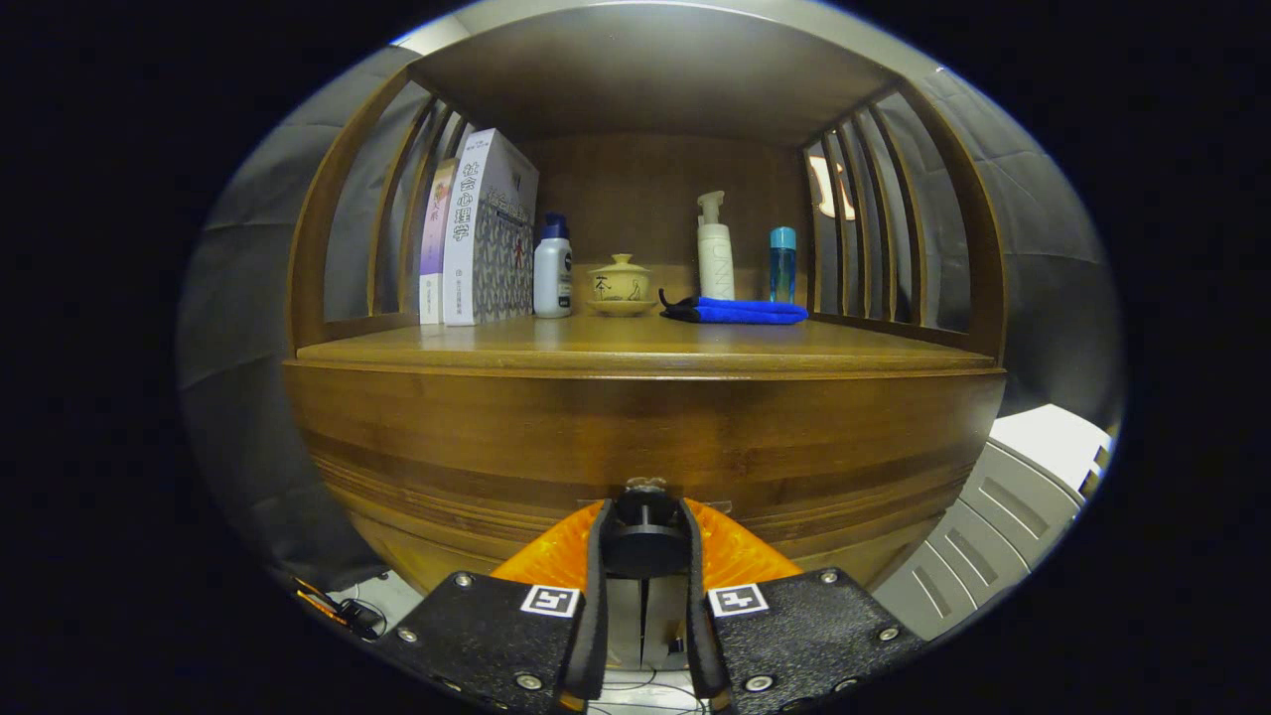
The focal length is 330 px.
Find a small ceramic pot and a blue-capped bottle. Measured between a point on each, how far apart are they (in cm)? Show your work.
Small ceramic pot: pixel (620, 281), depth ≈ 34.9 cm
Blue-capped bottle: pixel (782, 234), depth ≈ 35.3 cm
Offset across the image ≈ 22.0 cm
Depth offset = 35.3 − 34.9 = 0.4 cm
Distance = √(offset across the image² + depth offset²) = √(22.0² + 0.4²) = 22.0 cm
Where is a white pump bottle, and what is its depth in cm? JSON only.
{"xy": [712, 231], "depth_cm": 37.2}
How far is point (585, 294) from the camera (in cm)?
46.3
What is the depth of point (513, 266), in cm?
35.2
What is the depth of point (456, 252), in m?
0.253
